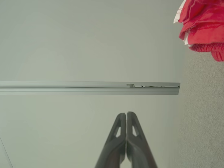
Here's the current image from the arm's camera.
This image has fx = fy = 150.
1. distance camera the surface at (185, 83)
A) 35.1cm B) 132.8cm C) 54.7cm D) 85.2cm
A
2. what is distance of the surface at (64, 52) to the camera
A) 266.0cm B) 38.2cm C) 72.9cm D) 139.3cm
C
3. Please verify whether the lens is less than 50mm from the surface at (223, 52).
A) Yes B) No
B
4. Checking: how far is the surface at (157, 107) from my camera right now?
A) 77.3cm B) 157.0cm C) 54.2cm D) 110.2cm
A
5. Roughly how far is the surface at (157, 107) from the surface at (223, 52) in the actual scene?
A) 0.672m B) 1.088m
A
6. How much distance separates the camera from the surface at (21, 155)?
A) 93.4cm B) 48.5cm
A
